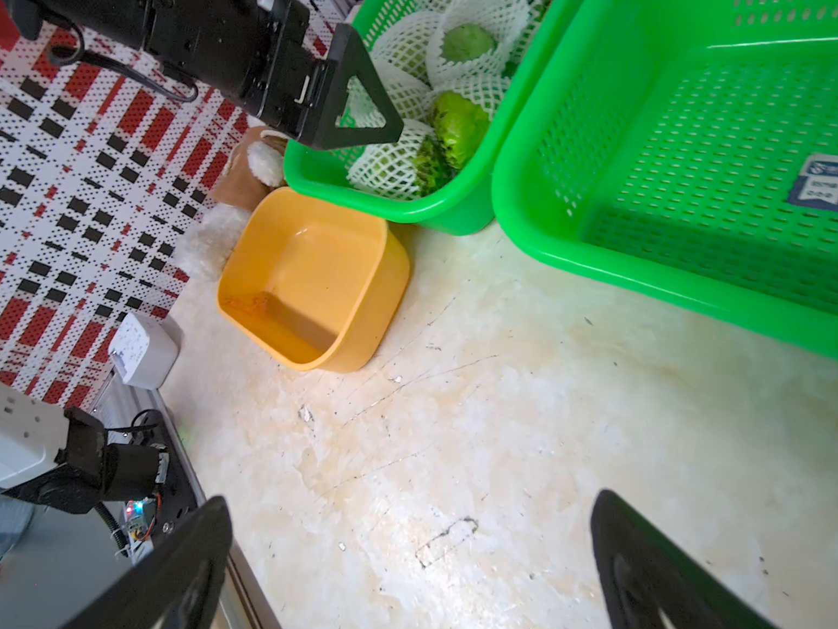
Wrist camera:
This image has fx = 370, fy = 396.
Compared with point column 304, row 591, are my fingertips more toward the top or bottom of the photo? top
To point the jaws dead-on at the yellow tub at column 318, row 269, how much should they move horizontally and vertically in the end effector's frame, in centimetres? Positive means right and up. -11.0, -7.2
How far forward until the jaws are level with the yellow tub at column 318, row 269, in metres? 0.371
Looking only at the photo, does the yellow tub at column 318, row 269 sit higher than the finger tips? yes
